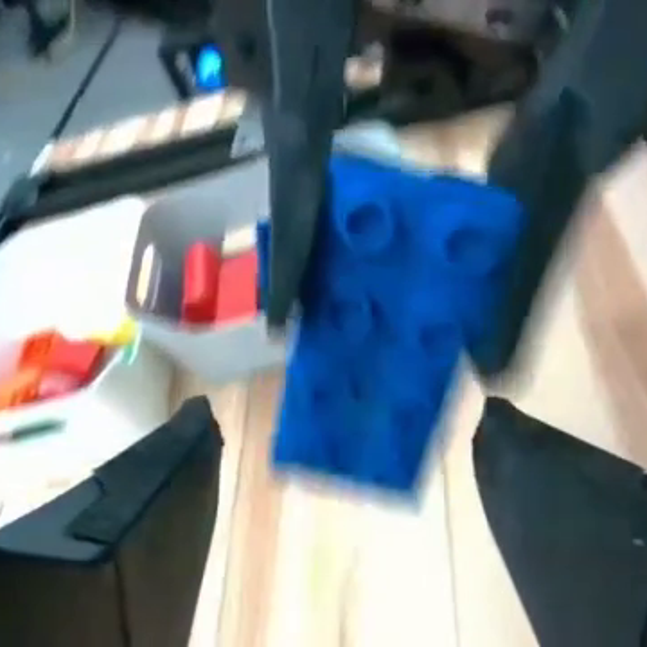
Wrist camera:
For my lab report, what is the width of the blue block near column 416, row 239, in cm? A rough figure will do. 3
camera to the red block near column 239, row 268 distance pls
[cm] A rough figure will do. 41
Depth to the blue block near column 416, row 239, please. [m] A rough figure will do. 0.09
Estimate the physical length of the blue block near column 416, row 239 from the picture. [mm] 52
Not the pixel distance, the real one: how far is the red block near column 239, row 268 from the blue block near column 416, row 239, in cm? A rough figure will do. 32
